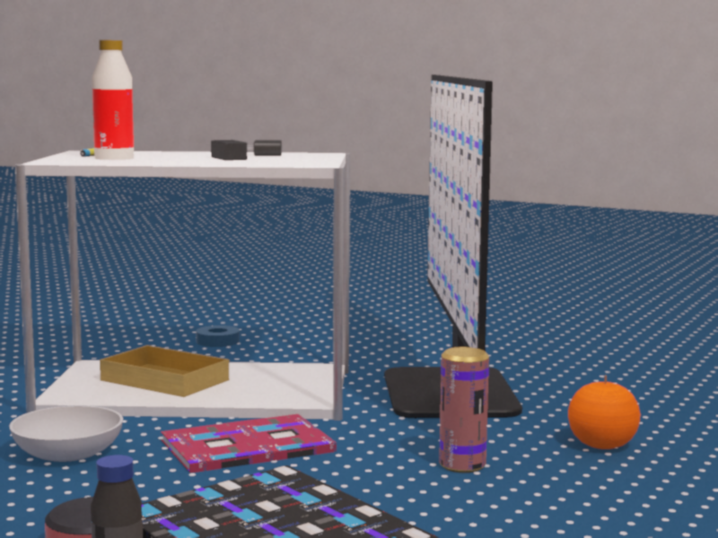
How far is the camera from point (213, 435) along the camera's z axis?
137.2 cm

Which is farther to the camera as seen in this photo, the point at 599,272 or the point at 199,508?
the point at 599,272

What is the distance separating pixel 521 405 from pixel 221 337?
21.67 inches

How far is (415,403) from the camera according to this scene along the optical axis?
1508 mm

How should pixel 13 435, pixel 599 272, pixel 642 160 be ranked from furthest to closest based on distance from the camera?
pixel 642 160
pixel 599 272
pixel 13 435

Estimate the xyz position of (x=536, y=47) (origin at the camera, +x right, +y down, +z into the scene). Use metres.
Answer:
(0.567, -0.707, 3.663)

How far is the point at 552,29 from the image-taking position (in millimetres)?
3628

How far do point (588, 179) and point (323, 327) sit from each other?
1888 millimetres

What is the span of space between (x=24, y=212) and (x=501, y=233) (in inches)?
71.66

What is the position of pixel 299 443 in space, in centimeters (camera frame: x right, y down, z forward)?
(-7.0, 20.5, 134.6)

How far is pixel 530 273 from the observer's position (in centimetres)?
250.0

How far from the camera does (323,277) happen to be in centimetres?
243.2

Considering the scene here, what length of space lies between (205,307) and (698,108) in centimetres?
193.4

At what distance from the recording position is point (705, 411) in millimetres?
1519

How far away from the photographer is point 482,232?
1281mm

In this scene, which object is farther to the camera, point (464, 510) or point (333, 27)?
point (333, 27)

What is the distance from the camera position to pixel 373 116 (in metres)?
3.985
